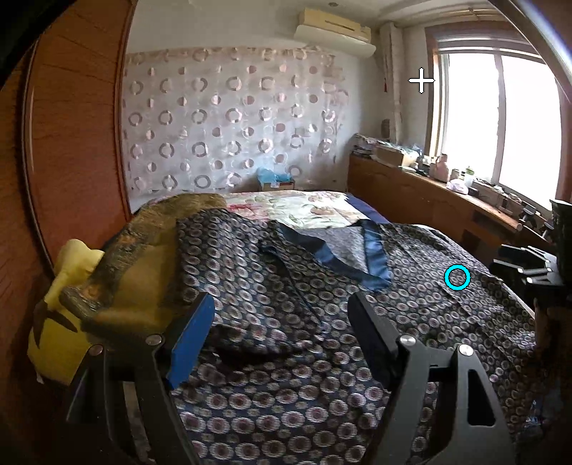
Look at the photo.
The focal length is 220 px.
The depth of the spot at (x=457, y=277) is 33 cm.
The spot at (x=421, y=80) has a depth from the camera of 147 cm.
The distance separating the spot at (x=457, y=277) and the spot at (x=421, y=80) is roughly 233 cm.
